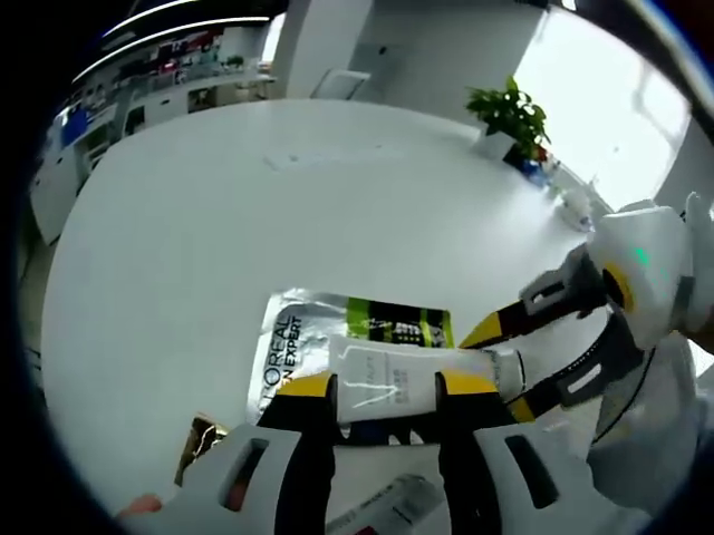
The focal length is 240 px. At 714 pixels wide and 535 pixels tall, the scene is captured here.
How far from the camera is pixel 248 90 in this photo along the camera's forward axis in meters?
2.595

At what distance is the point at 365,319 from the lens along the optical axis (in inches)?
7.30

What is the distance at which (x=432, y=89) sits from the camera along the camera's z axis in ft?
6.517

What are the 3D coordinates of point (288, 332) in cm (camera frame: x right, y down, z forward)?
(-6.7, 4.4, 15.9)

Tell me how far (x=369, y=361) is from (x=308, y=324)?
0.180 feet

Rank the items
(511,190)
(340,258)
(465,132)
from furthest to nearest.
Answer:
(465,132) → (511,190) → (340,258)

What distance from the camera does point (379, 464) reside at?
0.117 m

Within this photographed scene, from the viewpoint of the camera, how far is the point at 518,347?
0.695 ft

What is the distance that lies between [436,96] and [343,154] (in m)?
2.482

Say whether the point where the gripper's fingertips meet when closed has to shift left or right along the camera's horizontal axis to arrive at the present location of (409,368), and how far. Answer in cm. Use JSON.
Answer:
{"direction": "right", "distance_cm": 2.3}

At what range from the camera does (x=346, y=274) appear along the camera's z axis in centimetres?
21.2

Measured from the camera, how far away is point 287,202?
0.256m

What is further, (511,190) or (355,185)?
(511,190)

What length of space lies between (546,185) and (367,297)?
1.134m

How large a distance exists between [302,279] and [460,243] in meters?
0.206

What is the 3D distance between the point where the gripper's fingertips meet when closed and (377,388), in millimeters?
27

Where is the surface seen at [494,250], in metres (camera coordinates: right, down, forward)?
(0.170, -0.033, 0.318)

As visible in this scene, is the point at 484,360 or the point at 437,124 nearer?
the point at 484,360

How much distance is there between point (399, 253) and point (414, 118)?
0.924 metres

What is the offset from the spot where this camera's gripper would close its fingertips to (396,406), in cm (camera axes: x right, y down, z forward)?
(1.3, 3.5, 0.9)

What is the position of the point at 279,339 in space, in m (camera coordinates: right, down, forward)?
(-0.072, 0.048, 0.154)

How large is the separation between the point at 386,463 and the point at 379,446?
0.045 ft

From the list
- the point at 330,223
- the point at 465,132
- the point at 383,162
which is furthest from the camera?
the point at 465,132

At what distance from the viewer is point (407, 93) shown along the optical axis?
2.148 metres

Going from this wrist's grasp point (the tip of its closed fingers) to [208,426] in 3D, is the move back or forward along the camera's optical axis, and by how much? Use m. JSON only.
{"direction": "back", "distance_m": 0.028}

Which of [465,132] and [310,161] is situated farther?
[465,132]

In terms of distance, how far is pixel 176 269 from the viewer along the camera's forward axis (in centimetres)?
15.7
